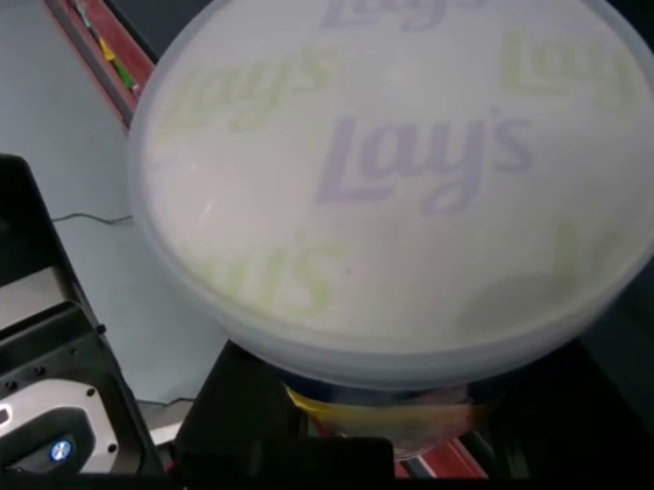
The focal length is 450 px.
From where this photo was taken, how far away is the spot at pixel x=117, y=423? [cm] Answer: 42.6 centimetres
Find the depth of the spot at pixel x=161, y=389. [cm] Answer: 119.1 centimetres
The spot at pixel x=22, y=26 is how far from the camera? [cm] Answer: 192.4 centimetres
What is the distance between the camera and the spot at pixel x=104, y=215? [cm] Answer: 142.2 centimetres
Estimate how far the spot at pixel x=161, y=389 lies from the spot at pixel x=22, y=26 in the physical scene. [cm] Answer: 169.9 centimetres
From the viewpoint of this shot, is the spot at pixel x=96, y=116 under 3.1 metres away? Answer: yes
